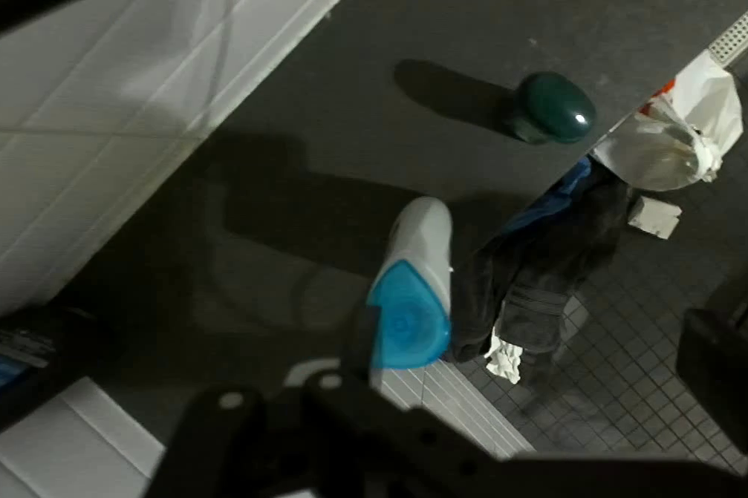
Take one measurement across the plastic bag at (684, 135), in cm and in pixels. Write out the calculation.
Actual span ≈ 32.6 cm
Edges: (630, 183), (736, 91)
Span in pixels = √((736 − 630)² + (183 − 91)²) = 140 px
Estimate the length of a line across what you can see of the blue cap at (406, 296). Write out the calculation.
Actual span ≈ 4.7 cm
Edges: (403, 259), (414, 367)
Span in pixels = √((414 − 403)² + (367 − 259)²) = 109 px
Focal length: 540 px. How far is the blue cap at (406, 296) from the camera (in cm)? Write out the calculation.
Depth = focal length × actual span / span in pixels = 540 × 4.7 / 109 = 23.3 cm
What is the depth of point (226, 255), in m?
0.441
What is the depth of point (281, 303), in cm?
44.8
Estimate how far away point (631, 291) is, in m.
1.465
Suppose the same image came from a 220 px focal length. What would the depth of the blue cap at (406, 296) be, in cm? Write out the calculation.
Depth = focal length × actual span / span in pixels = 220 × 4.7 / 109 = 9.5 cm
